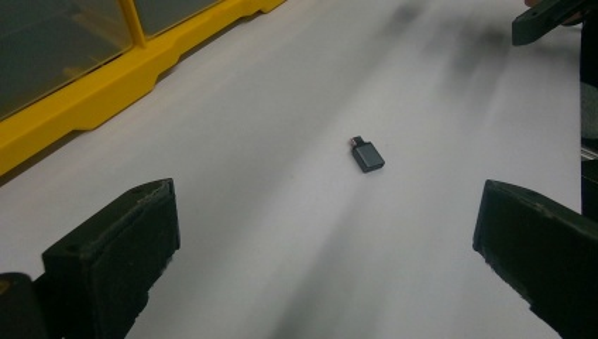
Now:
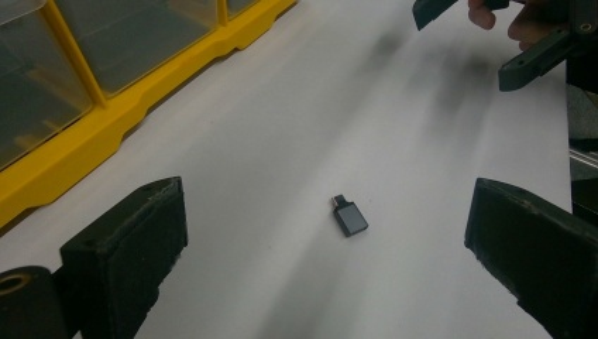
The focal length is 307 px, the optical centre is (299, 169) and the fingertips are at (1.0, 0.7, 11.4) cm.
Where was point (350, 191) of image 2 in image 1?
[368, 134]
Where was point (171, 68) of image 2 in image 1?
[203, 19]
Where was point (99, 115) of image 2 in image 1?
[137, 53]
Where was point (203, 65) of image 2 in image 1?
[231, 22]
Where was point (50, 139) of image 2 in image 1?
[93, 70]
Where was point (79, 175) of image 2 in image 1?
[117, 109]
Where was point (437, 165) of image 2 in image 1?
[451, 121]
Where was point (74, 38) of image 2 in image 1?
out of view
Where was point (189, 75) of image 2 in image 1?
[218, 29]
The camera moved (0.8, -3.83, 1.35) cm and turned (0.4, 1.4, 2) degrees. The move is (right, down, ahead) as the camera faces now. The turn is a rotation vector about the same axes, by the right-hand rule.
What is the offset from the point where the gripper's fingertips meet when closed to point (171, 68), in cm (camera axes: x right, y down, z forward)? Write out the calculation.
Match in image 1: (203, 19)
Lens distortion: small
Without the rotation = (203, 19) rotated by (-0.4, -1.4, -2) degrees = (190, 24)
Parallax in y = 24 − 68 = -44 px
Pixels from centre = 24 − 169 = -145 px
Depth = (focal length × move down − pixels from centre × move ahead) / parallax = (307 × (-3.83) − (-145) × 1.35) / (-44) = (-1175.81 − (-195.75)) / (-44) = -980.06 / (-44) = 22.3 cm
Right of the camera = (x − centre x) × depth / focal length = (171 − 299) × 22.3 / 307 = -9.3 cm
Down from the camera = (y − centre y) × depth / focal length = (68 − 169) × 22.3 / 307 = -7.3 cm
From the fingertips = (right, down, depth) − fingertips = (-9.3, -7.3, 22.3) − (1.0, 0.7, 11.4) = (-10.3, -8.0, 10.9) cm
Between the fingers? no
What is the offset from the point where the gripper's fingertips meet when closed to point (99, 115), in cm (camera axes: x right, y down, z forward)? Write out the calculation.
Match in image 1: (137, 53)
Lens distortion: small
Without the rotation = (137, 53) rotated by (-0.4, -1.4, -2) degrees = (124, 60)
Parallax in y = 60 − 115 = -55 px
Pixels from centre = 60 − 169 = -109 px
Depth = (focal length × move down − pixels from centre × move ahead) / parallax = (307 × (-3.83) − (-109) × 1.35) / (-55) = (-1175.81 − (-147.15)) / (-55) = -1028.66 / (-55) = 18.7 cm
Right of the camera ≈ -12.3 cm
Down from the camera ≈ -3.4 cm
From the fingertips = (right, down, depth) − fingertips = (-12.3, -3.4, 18.7) − (1.0, 0.7, 11.4) = (-13.3, -4.1, 7.3) cm
Between the fingers? no
